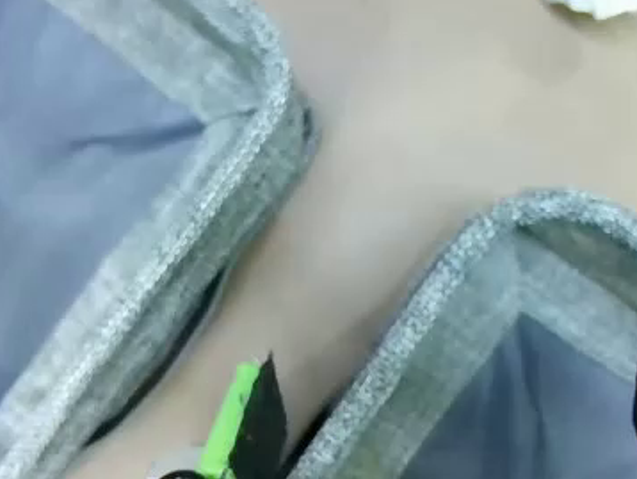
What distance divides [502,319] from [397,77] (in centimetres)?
10.3

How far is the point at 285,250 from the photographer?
0.25 m

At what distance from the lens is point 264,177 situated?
0.20 m

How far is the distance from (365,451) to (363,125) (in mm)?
124

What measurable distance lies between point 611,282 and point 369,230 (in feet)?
0.30

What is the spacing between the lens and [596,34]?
0.826 feet

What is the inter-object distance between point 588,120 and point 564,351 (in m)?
0.10

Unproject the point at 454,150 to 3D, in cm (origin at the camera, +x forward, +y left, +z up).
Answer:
(25.1, -5.3, 3.5)

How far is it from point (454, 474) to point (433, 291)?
0.11m

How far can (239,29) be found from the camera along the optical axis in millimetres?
180

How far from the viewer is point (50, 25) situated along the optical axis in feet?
0.83

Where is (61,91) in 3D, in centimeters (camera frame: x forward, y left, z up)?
(25.2, 10.7, 5.9)

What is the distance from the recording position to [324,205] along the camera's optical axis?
0.25 meters

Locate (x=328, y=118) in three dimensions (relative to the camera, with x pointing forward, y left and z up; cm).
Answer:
(25.3, -0.3, 4.7)

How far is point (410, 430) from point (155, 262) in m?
0.12

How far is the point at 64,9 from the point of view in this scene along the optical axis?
25.3cm

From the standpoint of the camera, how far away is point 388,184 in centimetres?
25.1

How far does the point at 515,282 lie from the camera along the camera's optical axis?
0.771ft
